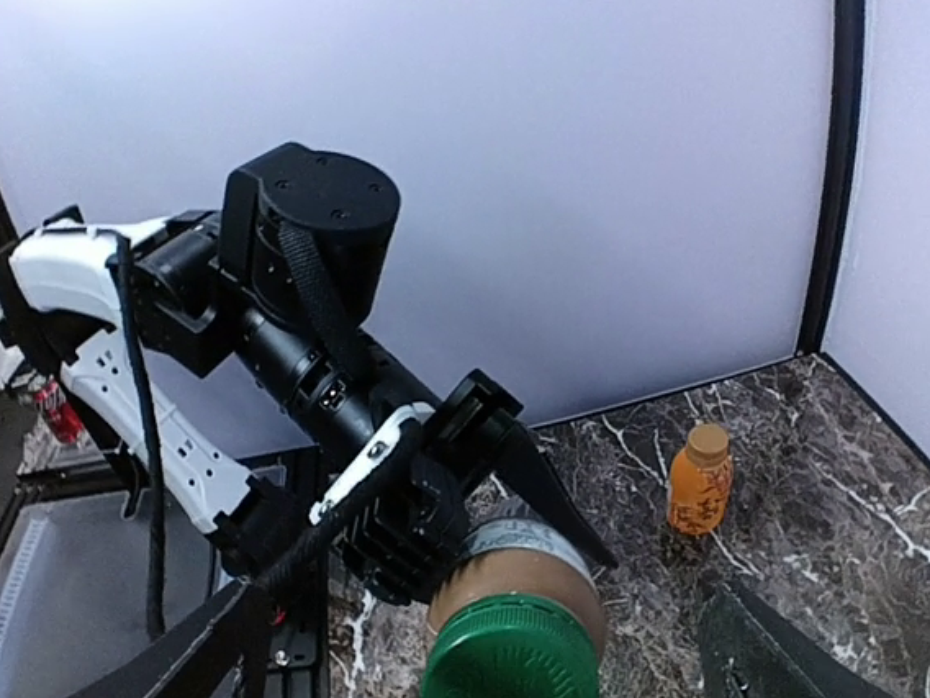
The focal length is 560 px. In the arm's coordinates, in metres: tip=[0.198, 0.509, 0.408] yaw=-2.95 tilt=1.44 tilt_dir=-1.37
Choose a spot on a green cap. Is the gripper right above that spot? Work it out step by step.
Green cap: at (513, 659)
Where the gripper would land: (496, 657)
Error right in the picture: about 0.003 m
Error up in the picture: about -0.001 m
Picture right, in the arm's axes = (cos(yaw), sin(yaw)) = (cos(-2.95), sin(-2.95)) = (-0.982, -0.190)
Picture up, in the arm's axes = (-sin(yaw), cos(yaw)) = (0.190, -0.982)
Move = error right * picture right + error up * picture up = 0.003 * (-0.982, -0.190) + (-0.001) * (0.190, -0.982) = (-0.003, 0.000) m
Target = tip + move = (0.198, 0.509) + (-0.003, 0.000) = (0.195, 0.509) m
Distance to move = sqrt((-0.003)^2 + 0.000^2) = 0.003 m
Lined up (within 0.02 m)? 0.003 < 0.02, so yes
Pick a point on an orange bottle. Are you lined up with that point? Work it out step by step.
Orange bottle: at (703, 471)
Where the gripper would land: (496, 657)
Error right in the picture: about 0.171 m
Error up in the picture: about 0.283 m
Picture right, in the arm's axes = (cos(yaw), sin(yaw)) = (cos(-2.95), sin(-2.95)) = (-0.982, -0.190)
Picture up, in the arm's axes = (-sin(yaw), cos(yaw)) = (0.190, -0.982)
Move = error right * picture right + error up * picture up = 0.171 * (-0.982, -0.190) + 0.283 * (0.190, -0.982) = (-0.114, -0.310) m
Target = tip + move = (0.198, 0.509) + (-0.114, -0.310) = (0.084, 0.199) m
Distance to move = sqrt((-0.114)^2 + (-0.310)^2) = 0.330 m
Lined up (within 0.02 m)? 0.330 >= 0.02, so no
